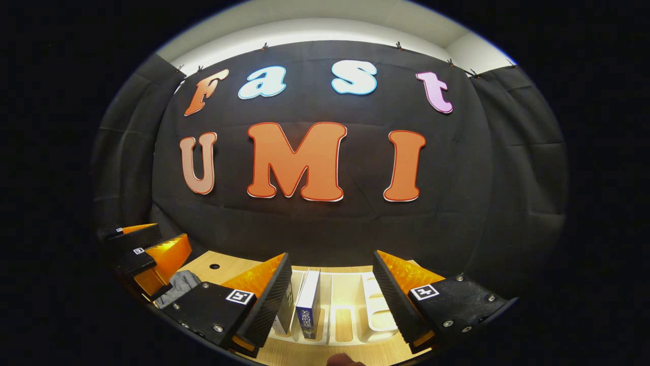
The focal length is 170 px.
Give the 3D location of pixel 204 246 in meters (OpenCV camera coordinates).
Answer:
(-0.636, 0.354, 0.615)

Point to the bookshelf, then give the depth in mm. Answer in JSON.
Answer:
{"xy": [350, 304], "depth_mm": 395}

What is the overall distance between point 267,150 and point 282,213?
10.51 inches

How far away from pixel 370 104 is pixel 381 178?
1.037 ft

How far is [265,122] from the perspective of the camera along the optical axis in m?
0.525

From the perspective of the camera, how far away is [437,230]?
606 millimetres

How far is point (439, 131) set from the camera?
0.536 m

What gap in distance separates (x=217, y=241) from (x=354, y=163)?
0.735m

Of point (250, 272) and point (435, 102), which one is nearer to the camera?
point (250, 272)

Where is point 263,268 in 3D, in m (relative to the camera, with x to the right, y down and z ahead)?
(-0.051, 0.075, 0.111)

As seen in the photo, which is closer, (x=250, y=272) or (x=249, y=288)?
(x=249, y=288)

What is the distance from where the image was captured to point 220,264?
0.574m

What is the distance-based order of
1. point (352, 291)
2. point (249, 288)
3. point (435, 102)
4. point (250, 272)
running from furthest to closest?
1. point (435, 102)
2. point (352, 291)
3. point (250, 272)
4. point (249, 288)

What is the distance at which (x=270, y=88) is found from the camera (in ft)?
1.691

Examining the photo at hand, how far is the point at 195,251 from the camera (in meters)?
0.568

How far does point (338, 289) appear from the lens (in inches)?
15.49

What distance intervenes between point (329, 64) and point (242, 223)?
0.845 meters

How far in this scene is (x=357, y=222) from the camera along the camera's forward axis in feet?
1.943
